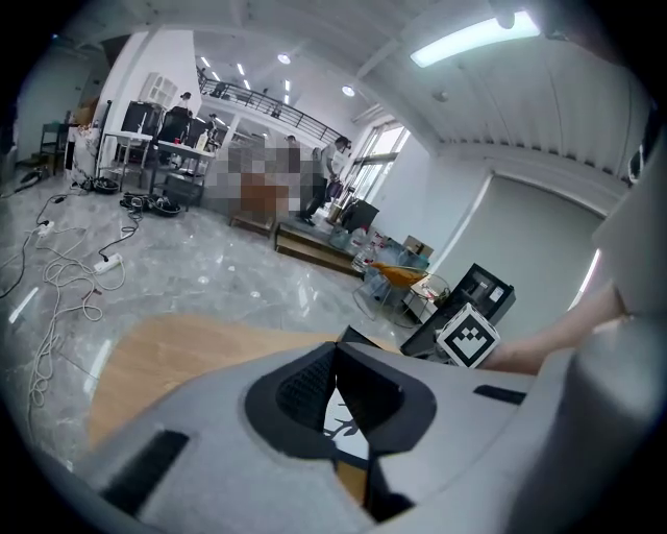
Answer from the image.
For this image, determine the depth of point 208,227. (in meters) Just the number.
1.551
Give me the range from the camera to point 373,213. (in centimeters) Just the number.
301.0
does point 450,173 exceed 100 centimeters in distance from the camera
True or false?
True.
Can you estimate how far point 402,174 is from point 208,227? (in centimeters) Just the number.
375.0
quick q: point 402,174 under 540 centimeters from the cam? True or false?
True.
